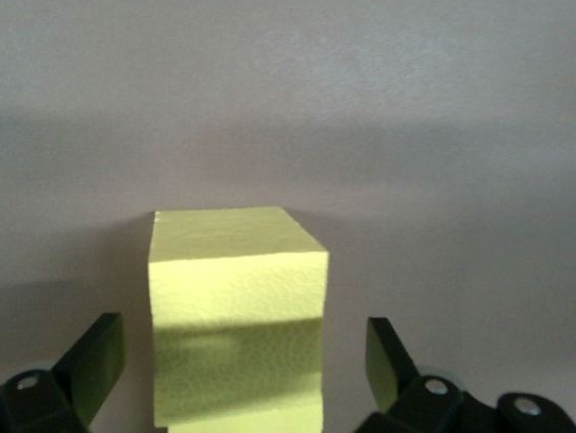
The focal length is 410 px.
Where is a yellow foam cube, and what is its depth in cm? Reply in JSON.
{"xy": [237, 317], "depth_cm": 13.3}
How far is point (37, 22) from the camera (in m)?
0.163
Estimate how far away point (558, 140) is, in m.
0.231
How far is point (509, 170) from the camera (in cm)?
22.7
